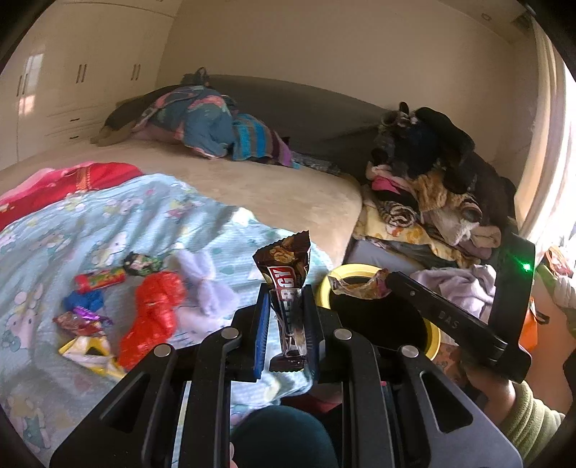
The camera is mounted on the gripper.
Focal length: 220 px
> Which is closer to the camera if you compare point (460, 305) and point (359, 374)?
Point (359, 374).
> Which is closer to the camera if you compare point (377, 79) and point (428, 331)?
Point (428, 331).
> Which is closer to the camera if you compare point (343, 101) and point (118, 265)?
Point (118, 265).
